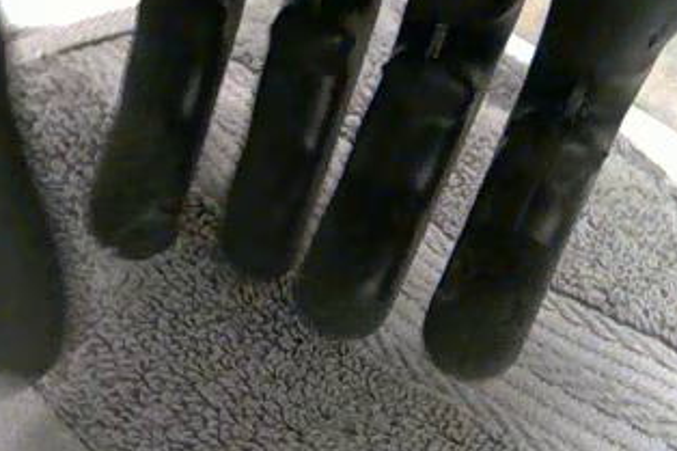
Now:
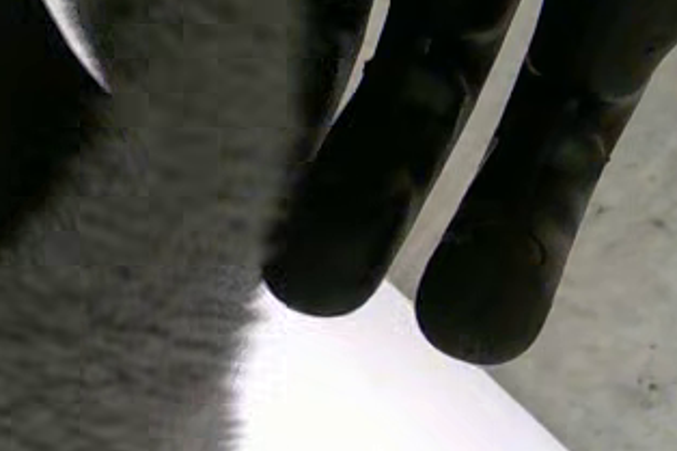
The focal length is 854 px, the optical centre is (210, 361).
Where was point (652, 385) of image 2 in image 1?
out of view
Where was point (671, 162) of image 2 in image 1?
out of view
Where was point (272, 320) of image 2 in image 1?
out of view
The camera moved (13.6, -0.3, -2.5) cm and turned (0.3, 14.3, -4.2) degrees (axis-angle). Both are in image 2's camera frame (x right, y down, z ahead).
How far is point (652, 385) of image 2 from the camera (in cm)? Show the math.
Same point in image 1: out of view, so can't triangulate
Depth by eye ≈ 62.1 cm
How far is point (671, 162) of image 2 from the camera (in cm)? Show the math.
Same point in image 1: out of view, so can't triangulate
Depth by eye ≈ 59.9 cm
